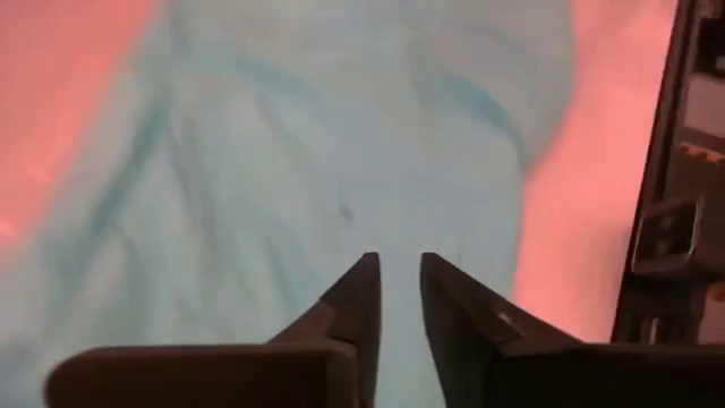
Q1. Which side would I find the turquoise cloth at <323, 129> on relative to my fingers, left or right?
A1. Left

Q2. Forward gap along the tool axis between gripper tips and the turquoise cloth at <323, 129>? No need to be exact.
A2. About 17 centimeters

